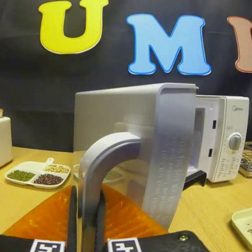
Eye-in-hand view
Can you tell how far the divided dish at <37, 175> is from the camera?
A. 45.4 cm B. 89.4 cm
A

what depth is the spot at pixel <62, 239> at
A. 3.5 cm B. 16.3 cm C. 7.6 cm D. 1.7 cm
C

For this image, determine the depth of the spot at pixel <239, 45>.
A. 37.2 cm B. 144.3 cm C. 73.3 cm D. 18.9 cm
C

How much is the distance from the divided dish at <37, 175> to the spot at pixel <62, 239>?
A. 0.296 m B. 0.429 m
B

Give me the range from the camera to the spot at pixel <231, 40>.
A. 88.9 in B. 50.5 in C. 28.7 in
C

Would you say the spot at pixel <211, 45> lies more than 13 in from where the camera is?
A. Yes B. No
A

